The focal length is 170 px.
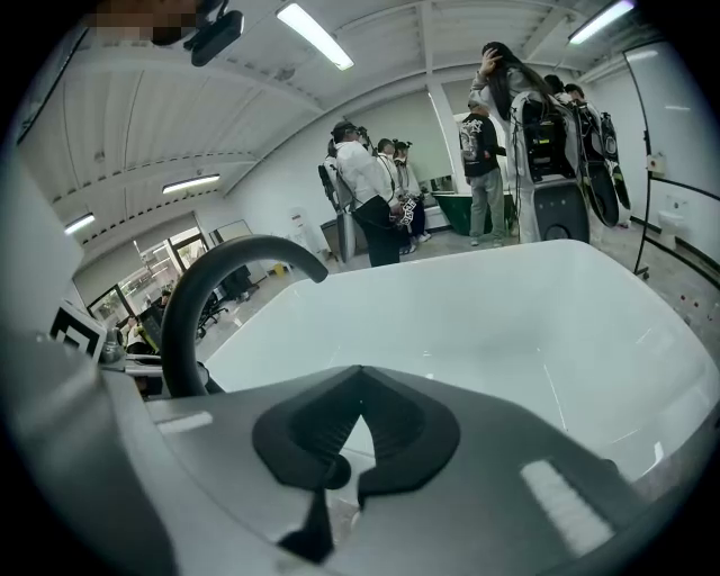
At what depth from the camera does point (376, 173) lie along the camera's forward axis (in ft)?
3.43

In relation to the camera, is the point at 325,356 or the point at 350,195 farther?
the point at 350,195

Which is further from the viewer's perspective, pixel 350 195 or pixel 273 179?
pixel 273 179

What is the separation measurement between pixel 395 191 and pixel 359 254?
1873 millimetres

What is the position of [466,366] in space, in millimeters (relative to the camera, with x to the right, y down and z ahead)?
(449, 356, 636)

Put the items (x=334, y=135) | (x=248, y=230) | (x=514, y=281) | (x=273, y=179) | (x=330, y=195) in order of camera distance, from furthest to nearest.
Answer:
(x=248, y=230), (x=273, y=179), (x=330, y=195), (x=334, y=135), (x=514, y=281)

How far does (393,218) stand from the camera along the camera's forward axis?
3.807ft

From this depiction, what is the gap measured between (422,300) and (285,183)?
12.403 feet

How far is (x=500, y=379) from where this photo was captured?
51.7 cm

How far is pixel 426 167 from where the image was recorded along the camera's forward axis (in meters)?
2.48

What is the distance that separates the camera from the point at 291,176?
299.0cm

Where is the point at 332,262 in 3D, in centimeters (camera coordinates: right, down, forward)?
(-59.4, -42.4, 318.3)

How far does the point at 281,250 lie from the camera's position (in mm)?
153

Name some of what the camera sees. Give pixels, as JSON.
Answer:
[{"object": "spout", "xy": [192, 306]}]

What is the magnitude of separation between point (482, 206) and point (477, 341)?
172.8cm

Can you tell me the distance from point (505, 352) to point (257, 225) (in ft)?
16.51

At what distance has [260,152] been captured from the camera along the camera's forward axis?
2.69 m

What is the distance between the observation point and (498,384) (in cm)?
50.6
